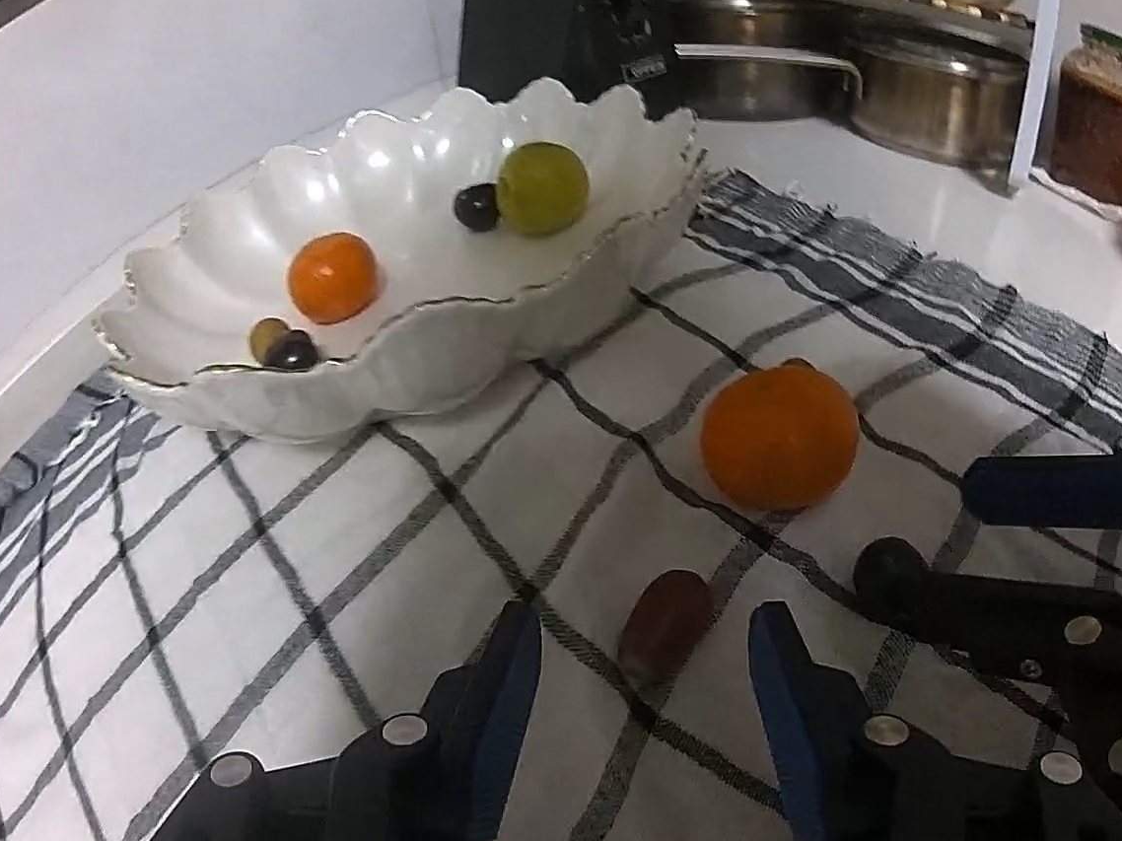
### Hauling the red-brown fruit at (666,624) over to the sauce jar, which side of the red-brown fruit at (666,624) is the leading side, right or left?
1. right
2. left
1. right

### Which way in the image should the red-brown fruit at (666,624) be dragged so it ends up nearer the sauce jar, right or left?
1. left
2. right
2. right

### If the image were displayed upside down on a monitor, which of the sauce jar or the red-brown fruit at (666,624) would a viewer see further up the screen?
1. the red-brown fruit
2. the sauce jar
1. the red-brown fruit

### Pulled directly away from the camera, would the sauce jar lead the way ahead of the red-brown fruit at (666,624)?
1. no
2. yes
2. yes

